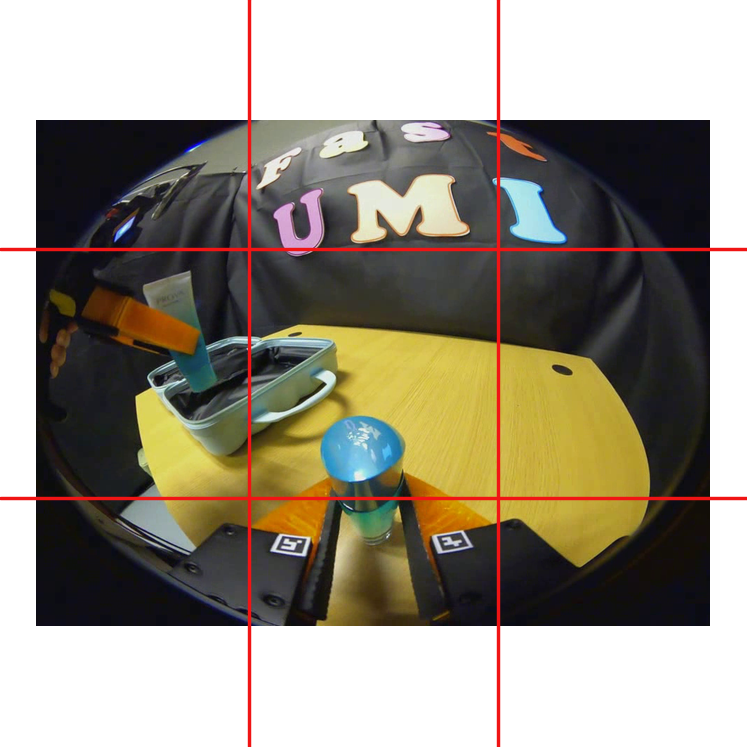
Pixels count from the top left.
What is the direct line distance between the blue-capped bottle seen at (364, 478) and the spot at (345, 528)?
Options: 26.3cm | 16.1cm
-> 16.1cm
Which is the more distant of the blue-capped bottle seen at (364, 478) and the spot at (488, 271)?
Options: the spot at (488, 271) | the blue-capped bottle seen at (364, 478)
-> the spot at (488, 271)
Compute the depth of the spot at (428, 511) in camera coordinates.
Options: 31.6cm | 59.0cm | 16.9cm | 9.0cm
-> 9.0cm
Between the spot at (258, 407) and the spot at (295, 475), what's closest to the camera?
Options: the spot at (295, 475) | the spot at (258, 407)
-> the spot at (295, 475)
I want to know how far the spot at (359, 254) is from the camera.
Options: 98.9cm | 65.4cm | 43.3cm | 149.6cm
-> 65.4cm
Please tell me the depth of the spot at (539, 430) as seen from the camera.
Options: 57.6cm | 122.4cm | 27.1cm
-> 27.1cm
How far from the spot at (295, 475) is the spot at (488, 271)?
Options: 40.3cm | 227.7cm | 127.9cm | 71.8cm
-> 71.8cm
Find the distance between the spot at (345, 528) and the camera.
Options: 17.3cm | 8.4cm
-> 17.3cm
